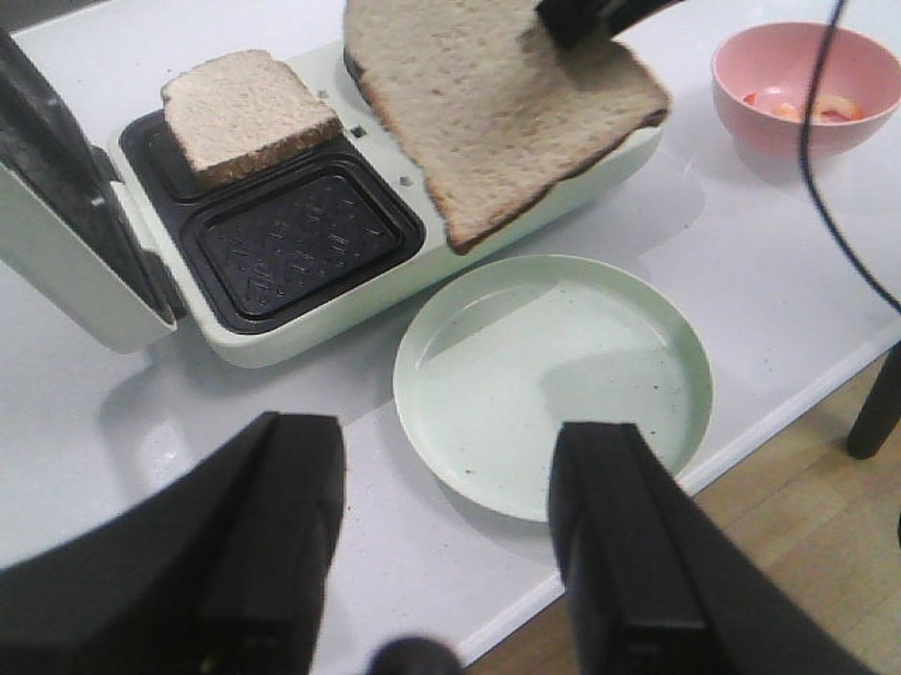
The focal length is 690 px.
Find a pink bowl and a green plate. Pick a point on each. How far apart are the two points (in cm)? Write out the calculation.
Pink bowl: pixel (767, 59), depth ≈ 56.3 cm
Green plate: pixel (537, 343), depth ≈ 44.1 cm
Offset in the image plane ≈ 30.1 cm
Depth offset = 56.3 - 44.1 = 12.2 cm
Total distance = √(offset in the image plane² + depth offset²) = √(30.1² + 12.2²) = 32.5 cm
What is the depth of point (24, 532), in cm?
39.3
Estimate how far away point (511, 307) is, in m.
0.460
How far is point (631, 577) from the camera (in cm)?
7.9
